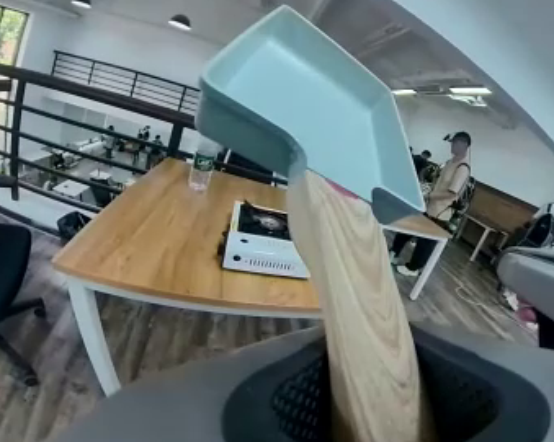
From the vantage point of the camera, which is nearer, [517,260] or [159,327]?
[517,260]

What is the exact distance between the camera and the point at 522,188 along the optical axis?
2771 mm

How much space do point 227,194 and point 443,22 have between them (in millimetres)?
1753

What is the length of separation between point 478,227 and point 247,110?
16.574 feet

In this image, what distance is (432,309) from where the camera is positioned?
6.300 feet

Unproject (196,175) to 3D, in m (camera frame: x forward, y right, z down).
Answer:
(1.115, -0.352, -0.192)

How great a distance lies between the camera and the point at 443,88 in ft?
11.68

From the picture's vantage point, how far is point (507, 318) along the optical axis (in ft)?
6.14

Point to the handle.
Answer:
[363, 359]

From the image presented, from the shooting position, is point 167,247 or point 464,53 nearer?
point 167,247

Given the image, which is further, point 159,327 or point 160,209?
point 159,327

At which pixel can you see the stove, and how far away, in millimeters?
[265,240], 753 millimeters

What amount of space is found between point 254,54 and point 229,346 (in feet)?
4.67

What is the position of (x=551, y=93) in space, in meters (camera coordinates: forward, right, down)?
(1.223, 2.576, -1.292)

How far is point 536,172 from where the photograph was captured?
2510mm

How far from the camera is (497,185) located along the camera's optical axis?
3235 millimetres

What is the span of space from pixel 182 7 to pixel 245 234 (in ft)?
20.66

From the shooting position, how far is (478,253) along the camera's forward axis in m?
3.29

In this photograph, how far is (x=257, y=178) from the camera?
5.402 ft
